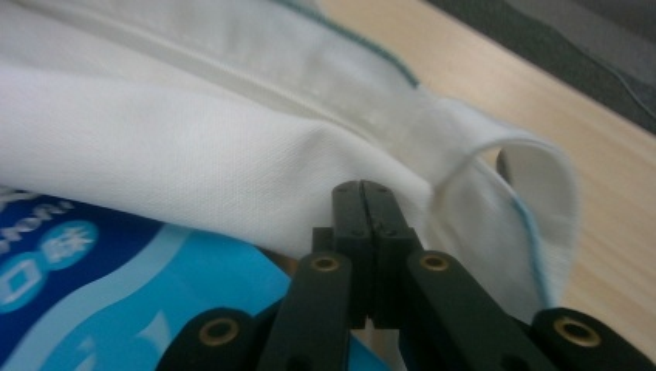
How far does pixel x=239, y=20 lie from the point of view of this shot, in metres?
It's 0.212 metres away.

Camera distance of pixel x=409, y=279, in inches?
I'd say 2.7 inches.

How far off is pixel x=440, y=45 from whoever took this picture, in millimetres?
Somewhere near 259 millimetres.

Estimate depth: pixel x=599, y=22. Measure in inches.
55.4 inches, roughly.

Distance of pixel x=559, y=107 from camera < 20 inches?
Yes.

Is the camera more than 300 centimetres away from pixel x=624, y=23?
No.

